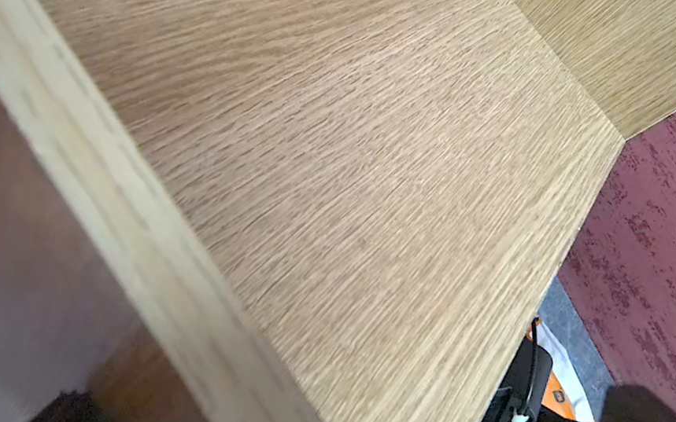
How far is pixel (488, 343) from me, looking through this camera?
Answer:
20.8 cm
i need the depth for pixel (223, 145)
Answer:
17.8 cm
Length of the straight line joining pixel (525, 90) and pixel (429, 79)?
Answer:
7.1 cm
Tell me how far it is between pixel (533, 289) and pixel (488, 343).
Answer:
3.8 cm
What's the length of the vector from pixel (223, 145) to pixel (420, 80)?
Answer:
10.5 cm
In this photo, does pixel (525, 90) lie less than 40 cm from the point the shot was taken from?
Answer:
yes
